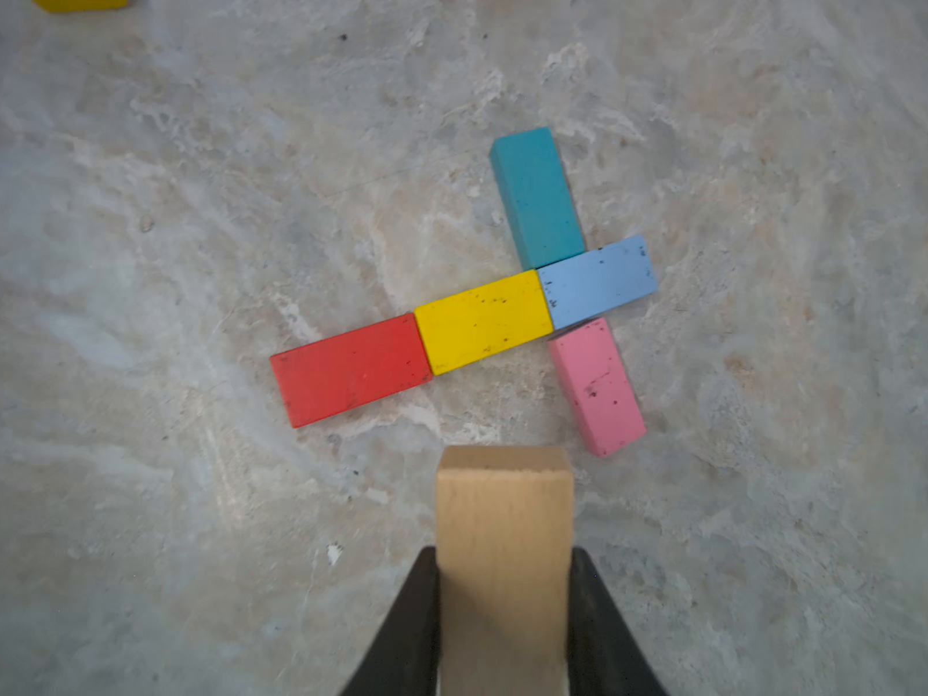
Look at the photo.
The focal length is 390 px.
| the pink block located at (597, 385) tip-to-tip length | 60 mm |
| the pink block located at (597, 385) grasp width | 31 mm |
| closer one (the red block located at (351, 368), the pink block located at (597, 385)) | The red block |
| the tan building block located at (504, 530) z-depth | 82 mm |
